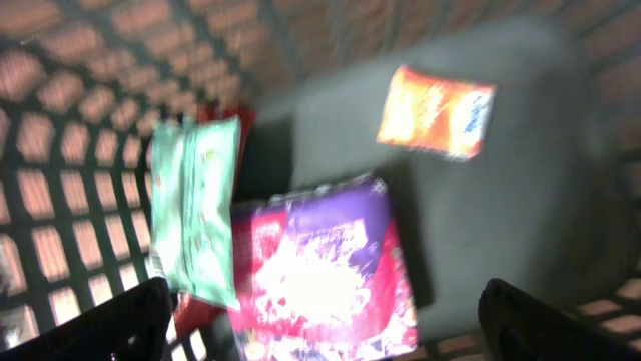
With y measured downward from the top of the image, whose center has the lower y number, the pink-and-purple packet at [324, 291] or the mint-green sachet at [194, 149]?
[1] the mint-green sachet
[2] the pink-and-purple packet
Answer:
[1]
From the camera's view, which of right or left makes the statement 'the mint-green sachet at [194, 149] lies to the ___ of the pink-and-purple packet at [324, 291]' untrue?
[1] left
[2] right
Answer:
[2]
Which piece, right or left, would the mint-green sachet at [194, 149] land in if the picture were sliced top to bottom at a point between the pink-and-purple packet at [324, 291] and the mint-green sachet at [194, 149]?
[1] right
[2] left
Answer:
[2]
